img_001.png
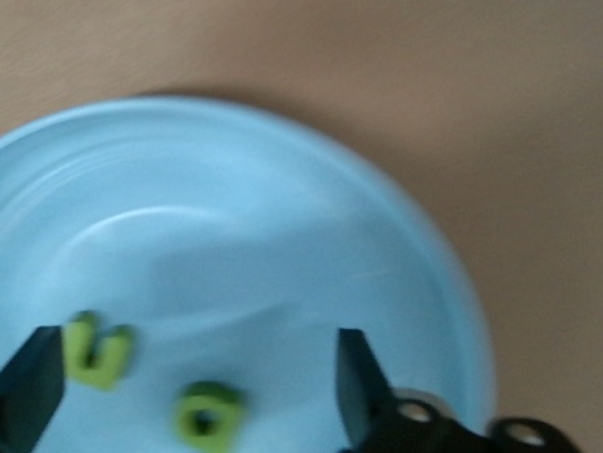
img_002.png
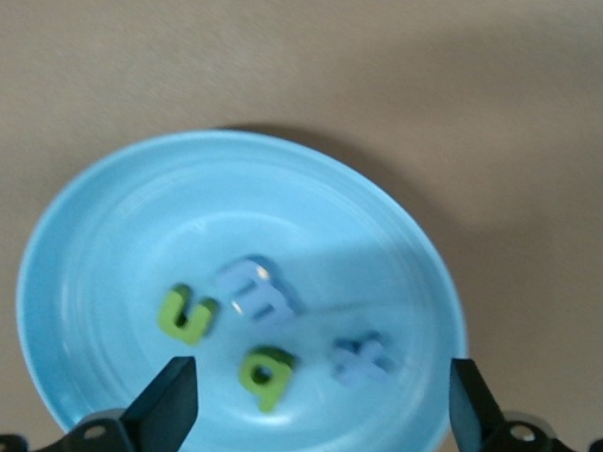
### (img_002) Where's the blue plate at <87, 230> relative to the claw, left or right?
left

